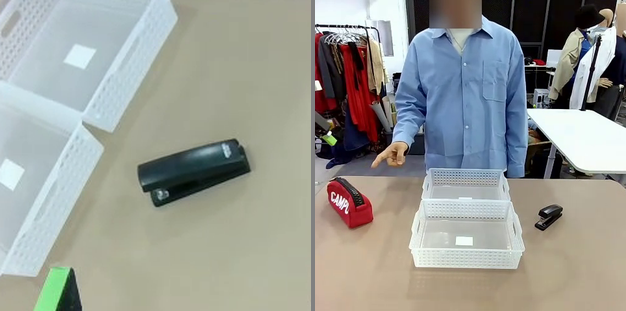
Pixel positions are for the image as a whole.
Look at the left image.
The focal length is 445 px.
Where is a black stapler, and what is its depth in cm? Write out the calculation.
Location: (192, 171)
Edge pixels: (142, 188), (245, 152)
Span in the image = sqrt((245 - 142)^2 + (188 - 152)^2) = 109 px
Physical span: about 11.5 cm
Depth = focal length * physical span / span in the image = 445 * 11.5 / 109 = 46.9 cm
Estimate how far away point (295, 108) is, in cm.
49.6
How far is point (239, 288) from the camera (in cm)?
44.1
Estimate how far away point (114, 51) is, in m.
0.64
